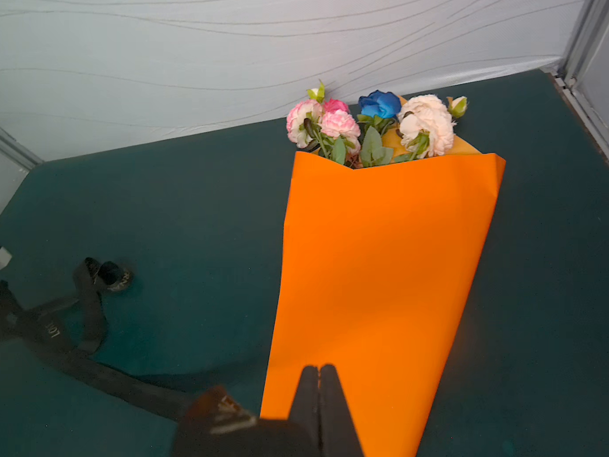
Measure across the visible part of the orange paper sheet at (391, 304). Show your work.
Physical size: about 21.6 cm
Edges: (282, 272), (458, 324)
Apparent size = sqrt((458 - 282)^2 + (324 - 272)^2) = 184 px
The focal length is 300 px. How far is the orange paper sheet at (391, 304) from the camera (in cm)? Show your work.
Distance = focal length * physical size / apparent size = 300 * 21.6 / 184 = 35.2 cm
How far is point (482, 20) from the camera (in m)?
0.475
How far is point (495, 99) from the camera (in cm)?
50.9
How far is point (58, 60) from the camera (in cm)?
54.7
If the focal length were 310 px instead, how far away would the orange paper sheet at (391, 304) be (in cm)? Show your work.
Distance = focal length * physical size / apparent size = 310 * 21.6 / 184 = 36.4 cm
